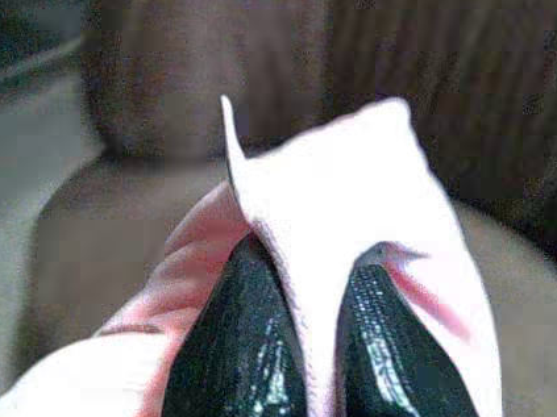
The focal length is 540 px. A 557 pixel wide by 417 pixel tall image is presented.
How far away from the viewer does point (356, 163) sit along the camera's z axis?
0.117m

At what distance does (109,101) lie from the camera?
59.9cm

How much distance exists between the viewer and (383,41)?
0.700 metres

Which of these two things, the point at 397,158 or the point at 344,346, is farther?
the point at 397,158

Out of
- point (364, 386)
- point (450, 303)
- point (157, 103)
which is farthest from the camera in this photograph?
point (157, 103)

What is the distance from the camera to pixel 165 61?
0.608 meters

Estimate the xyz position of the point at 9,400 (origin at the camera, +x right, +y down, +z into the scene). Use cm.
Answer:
(-5.8, 4.2, 11.4)

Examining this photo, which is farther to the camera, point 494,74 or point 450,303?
point 494,74

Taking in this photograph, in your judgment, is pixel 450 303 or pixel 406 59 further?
pixel 406 59

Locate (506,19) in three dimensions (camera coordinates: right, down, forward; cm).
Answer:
(28.2, -23.5, 66.9)

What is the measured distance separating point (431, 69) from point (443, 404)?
0.689 meters

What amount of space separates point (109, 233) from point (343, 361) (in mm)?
546

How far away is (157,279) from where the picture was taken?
13.4cm

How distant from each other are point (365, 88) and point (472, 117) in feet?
0.464

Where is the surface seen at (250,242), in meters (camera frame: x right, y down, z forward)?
(-0.004, 0.005, 0.082)

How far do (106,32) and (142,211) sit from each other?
0.673ft

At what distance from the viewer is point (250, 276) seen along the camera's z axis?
0.239 feet

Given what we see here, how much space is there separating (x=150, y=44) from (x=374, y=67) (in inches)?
11.62

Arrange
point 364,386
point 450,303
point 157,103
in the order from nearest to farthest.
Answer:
point 364,386 → point 450,303 → point 157,103

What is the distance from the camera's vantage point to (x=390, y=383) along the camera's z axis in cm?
6.3

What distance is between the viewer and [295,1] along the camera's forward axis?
68.2 cm

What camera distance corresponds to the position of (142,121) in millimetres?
619
